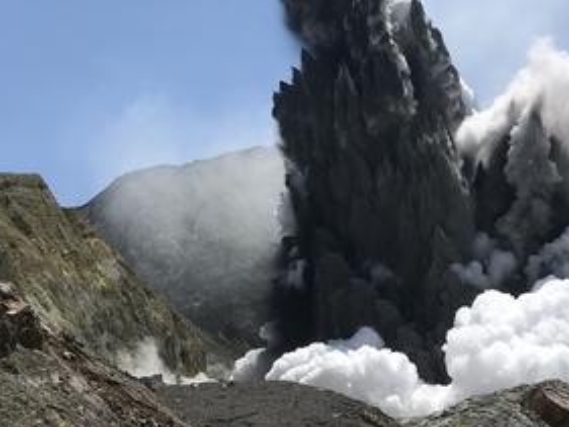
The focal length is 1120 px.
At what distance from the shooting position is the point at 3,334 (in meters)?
35.3

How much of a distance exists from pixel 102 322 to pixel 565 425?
4552cm

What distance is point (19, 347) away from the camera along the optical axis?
35.9 metres

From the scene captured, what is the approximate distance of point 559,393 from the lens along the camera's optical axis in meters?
41.3

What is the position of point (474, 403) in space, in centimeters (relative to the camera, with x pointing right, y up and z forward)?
(653, -654, 3769)

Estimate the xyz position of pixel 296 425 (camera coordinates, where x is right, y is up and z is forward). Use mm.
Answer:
(525, -9049, 47265)

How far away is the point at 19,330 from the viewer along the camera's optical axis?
118ft

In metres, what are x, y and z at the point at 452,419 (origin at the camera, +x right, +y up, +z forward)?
(5.49, -6.77, 35.96)

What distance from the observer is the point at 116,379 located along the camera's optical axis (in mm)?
38971

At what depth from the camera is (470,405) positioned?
123 ft

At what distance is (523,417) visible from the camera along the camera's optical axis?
38.0 metres

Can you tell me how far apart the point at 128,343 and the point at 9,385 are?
47289 millimetres

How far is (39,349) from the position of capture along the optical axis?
3640cm

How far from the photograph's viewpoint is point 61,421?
3308cm
